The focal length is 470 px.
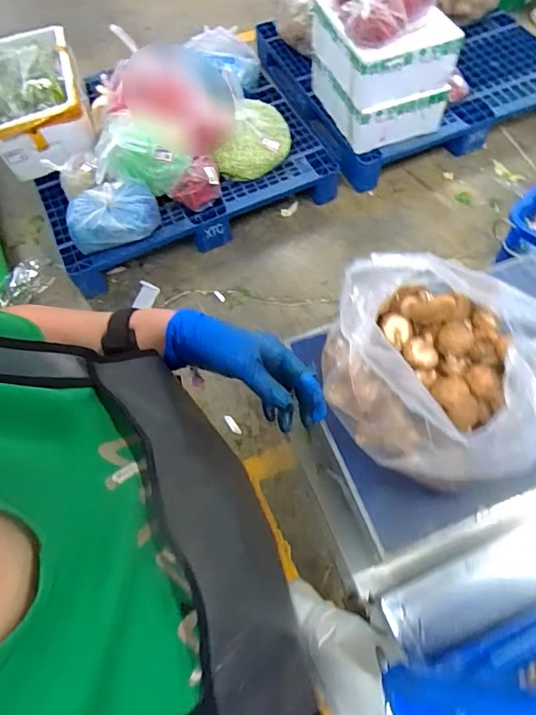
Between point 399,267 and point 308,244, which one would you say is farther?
point 308,244

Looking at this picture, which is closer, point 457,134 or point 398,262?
point 398,262

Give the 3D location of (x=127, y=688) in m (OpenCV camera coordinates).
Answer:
(-0.071, 0.167, 0.235)

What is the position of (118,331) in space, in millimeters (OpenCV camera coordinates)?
(-144, -25, 447)

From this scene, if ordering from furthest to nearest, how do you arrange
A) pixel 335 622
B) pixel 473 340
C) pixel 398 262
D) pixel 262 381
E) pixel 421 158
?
pixel 421 158 > pixel 335 622 > pixel 473 340 > pixel 398 262 > pixel 262 381

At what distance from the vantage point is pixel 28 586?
20.4 cm

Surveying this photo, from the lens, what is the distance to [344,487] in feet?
2.906

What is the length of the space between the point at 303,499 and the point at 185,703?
1.243 metres

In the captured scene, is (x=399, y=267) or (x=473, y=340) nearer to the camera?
(x=399, y=267)

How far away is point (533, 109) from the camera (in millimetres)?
2060

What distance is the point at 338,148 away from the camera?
6.502 feet

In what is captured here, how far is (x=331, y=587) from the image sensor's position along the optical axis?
1330 mm

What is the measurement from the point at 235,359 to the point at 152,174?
146.5cm

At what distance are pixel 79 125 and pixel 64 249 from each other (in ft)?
1.919

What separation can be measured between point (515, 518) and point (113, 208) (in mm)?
1457

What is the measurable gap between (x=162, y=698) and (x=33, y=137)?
2042mm

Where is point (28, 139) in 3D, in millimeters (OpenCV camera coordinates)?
(-918, -835, 1787)

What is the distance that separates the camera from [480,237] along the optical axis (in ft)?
6.571

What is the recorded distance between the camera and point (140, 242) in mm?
1734

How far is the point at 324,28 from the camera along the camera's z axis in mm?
1805

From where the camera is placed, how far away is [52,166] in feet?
5.828

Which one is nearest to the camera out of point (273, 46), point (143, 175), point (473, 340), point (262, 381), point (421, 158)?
point (262, 381)

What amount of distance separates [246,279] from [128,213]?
1.686 ft
